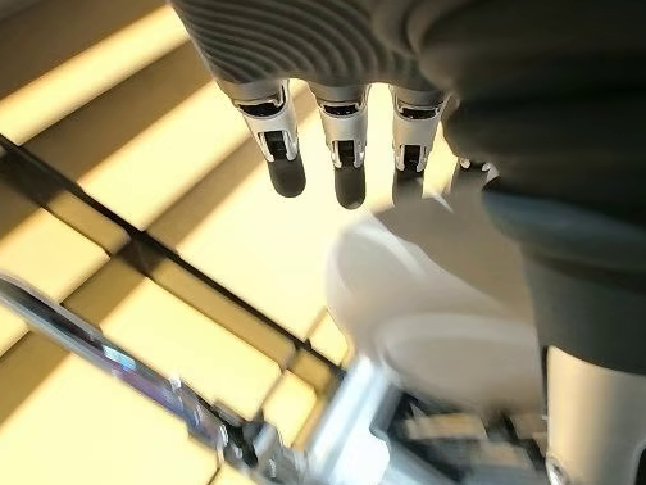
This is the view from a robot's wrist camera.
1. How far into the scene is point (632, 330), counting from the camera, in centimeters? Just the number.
6.2
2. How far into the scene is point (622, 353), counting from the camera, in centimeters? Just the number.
6.5
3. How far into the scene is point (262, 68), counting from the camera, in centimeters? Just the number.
10.9
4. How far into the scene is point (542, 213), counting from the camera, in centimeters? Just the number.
5.9
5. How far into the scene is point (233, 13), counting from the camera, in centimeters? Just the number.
8.9
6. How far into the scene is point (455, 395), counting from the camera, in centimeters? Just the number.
18.3
